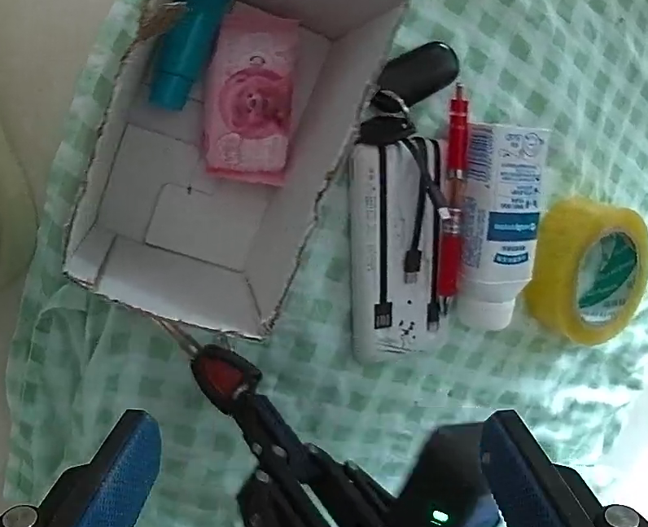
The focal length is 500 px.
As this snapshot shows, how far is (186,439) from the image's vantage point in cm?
31.7

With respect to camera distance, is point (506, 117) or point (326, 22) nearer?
point (326, 22)

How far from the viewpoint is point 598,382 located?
442 mm

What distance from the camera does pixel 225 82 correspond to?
24.7 cm

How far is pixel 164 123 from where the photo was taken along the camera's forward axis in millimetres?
263

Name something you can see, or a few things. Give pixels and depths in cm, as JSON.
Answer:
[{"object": "black key fob", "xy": [424, 67], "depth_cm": 28.9}, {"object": "flat pink packet", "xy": [251, 105], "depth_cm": 25.5}, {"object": "white power bank", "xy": [387, 235], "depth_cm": 30.8}, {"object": "teal cylinder", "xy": [188, 40], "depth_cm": 23.4}, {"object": "white squeeze tube", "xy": [505, 211], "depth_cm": 29.3}, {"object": "open white cardboard box", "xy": [241, 292], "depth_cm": 26.1}]

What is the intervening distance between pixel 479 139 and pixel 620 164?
0.612 feet

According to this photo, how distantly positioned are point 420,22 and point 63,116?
0.223 metres

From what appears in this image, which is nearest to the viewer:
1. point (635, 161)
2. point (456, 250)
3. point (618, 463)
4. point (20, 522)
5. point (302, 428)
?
point (20, 522)

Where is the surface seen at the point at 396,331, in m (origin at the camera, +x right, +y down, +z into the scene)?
(0.048, 0.044, 0.328)

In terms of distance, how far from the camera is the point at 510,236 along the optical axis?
0.977 ft

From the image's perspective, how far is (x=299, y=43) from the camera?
0.874 ft

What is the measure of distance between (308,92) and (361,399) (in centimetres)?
21.3

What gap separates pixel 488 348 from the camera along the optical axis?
381 millimetres

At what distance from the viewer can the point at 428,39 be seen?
11.63 inches

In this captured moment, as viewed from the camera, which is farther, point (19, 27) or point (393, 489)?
point (393, 489)

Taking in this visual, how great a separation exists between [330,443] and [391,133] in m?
0.222

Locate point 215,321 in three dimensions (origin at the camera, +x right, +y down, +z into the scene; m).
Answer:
(-0.047, 0.025, 0.213)
